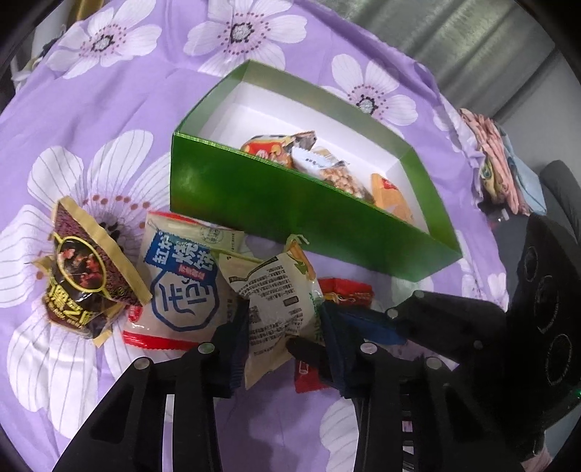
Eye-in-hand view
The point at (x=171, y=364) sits 0.071 meters from the camera.
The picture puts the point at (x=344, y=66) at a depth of 0.328 meters.
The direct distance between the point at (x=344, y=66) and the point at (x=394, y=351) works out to 0.483 meters.
